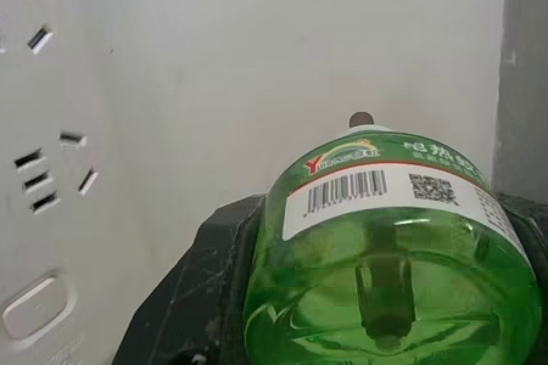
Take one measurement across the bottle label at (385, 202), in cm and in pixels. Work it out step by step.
Real span ≈ 3.3 cm
Opposite edges: (290, 195), (504, 212)
Span in pixels = √((504 − 290)² + (212 − 195)²) = 215 px
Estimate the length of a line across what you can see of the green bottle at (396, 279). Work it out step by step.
Real span ≈ 4.1 cm
Opposite edges: (256, 251), (540, 308)
Span in pixels = √((540 − 256)² + (308 − 251)²) = 290 px
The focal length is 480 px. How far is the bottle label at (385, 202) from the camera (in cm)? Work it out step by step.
Depth = focal length × real span / span in pixels = 480 × 3.3 / 215 = 7.4 cm
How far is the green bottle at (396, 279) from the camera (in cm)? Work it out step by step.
Depth = focal length × real span / span in pixels = 480 × 4.1 / 290 = 6.8 cm
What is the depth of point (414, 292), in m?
0.067
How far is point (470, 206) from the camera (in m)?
0.068
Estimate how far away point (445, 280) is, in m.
0.066
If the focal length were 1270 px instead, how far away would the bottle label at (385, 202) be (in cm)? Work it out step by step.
Depth = focal length × real span / span in pixels = 1270 × 3.3 / 215 = 19.5 cm
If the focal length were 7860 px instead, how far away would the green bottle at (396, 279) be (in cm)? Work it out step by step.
Depth = focal length × real span / span in pixels = 7860 × 4.1 / 290 = 111.1 cm
